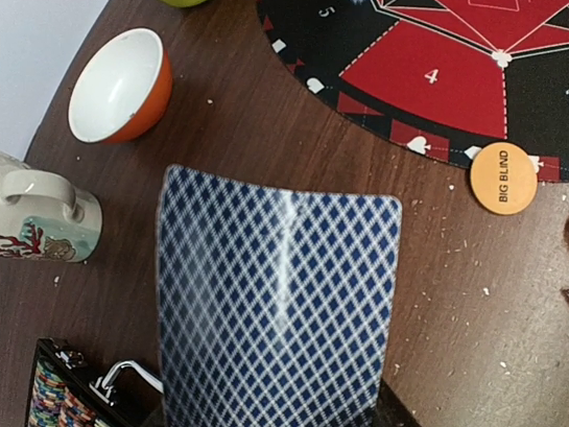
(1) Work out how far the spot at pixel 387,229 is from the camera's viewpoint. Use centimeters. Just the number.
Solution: 7.6
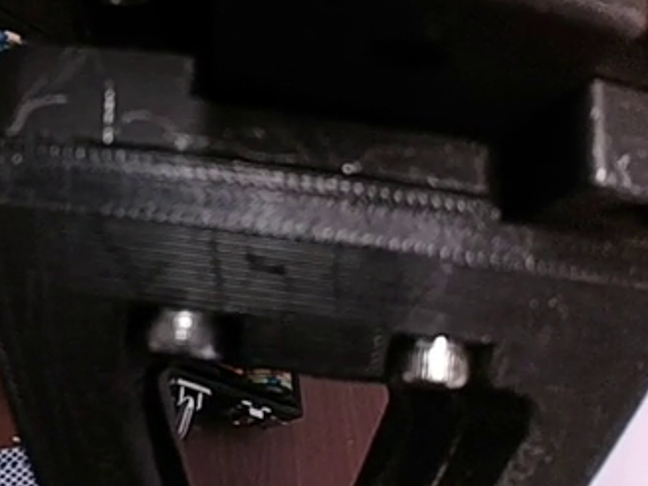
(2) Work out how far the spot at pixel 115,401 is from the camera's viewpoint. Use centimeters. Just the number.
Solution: 5.2
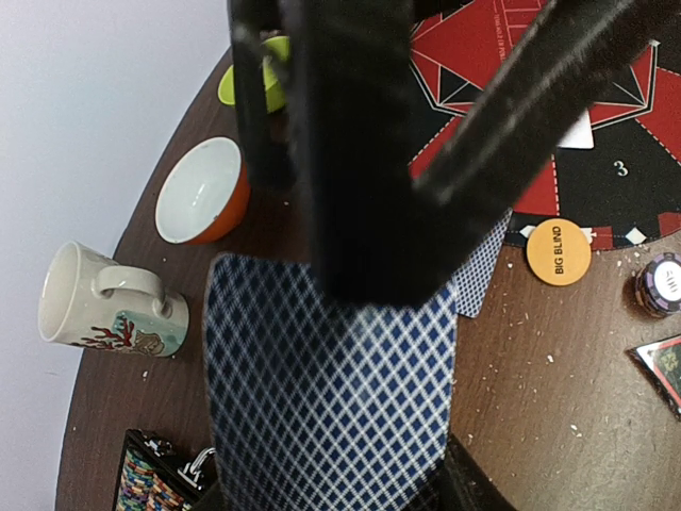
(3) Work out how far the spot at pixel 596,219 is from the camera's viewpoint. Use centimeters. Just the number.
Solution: 22.1
